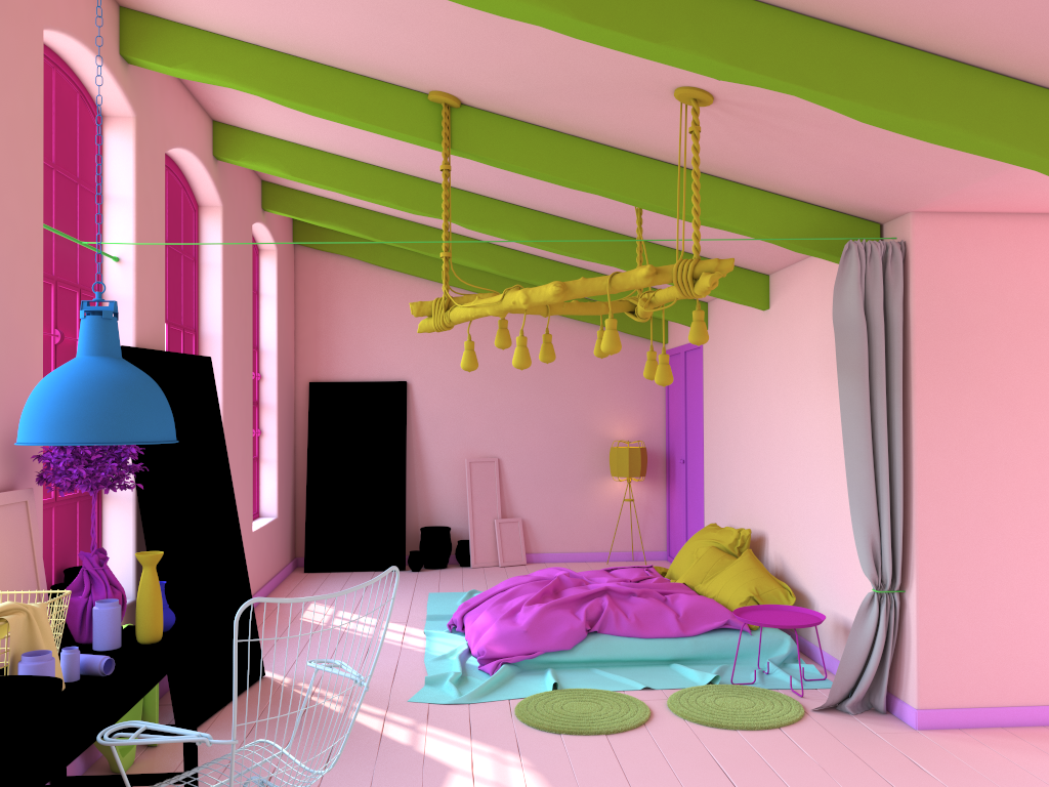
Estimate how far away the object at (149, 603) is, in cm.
393.1
